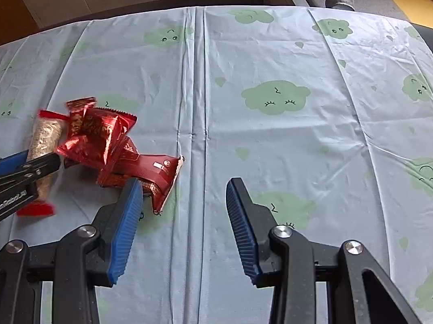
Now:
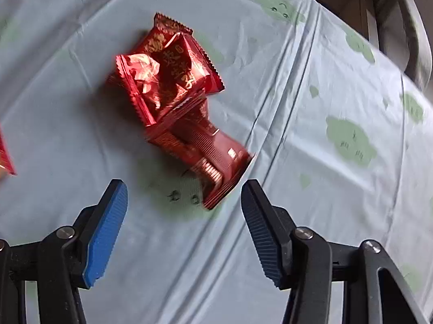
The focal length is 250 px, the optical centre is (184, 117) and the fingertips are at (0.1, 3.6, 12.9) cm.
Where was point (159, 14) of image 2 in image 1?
[69, 102]
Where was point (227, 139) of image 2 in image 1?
[151, 157]
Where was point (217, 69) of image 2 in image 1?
[131, 112]
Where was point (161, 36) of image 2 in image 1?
[77, 115]
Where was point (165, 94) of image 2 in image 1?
[99, 151]
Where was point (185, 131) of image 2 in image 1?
[119, 167]
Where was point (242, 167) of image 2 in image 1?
[173, 171]
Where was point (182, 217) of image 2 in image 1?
[152, 228]
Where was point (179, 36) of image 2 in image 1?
[86, 108]
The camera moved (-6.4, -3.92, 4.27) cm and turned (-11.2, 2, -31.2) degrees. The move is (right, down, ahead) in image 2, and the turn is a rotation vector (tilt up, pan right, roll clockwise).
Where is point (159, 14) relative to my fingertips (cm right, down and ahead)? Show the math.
Same point in image 1: (69, 102)
Lens distortion: too large to triangulate
Depth ≈ 20.1 cm
Right of the camera ≈ -2.1 cm
Down from the camera ≈ -8.8 cm
Offset = (right, down, depth) − fingertips = (-2.1, -8.8, 20.1) − (0.1, 3.6, 12.9) = (-2.2, -12.4, 7.2) cm
Between the fingers? no
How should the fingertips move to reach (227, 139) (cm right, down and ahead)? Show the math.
Same point in image 1: (151, 157)
Lens distortion: small
Without the rotation = (151, 157) rotated by (11.2, -2, 31.2) degrees = (140, 85)
Disparity in x = 140 − 227 = -87 px
Pixels from centre = 140 − 184 = -44 px
Depth = (focal length × move right − pixels from centre × move ahead) / disparity = (250 × (-6.4) − (-44) × 4.27) / (-87) = (-1600 − (-187.88)) / (-87) = -1412.12 / (-87) = 16.2 cm
Right of the camera = (x − centre x) × depth / focal length = (227 − 184) × 16.2 / 250 = 2.8 cm
Down from the camera = (y − centre y) × depth / focal length = (139 − 117) × 16.2 / 250 = 1.4 cm
Offset = (right, down, depth) − fingertips = (2.8, 1.4, 16.2) − (0.1, 3.6, 12.9) = (2.7, -2.2, 3.3) cm
Between the fingers? no
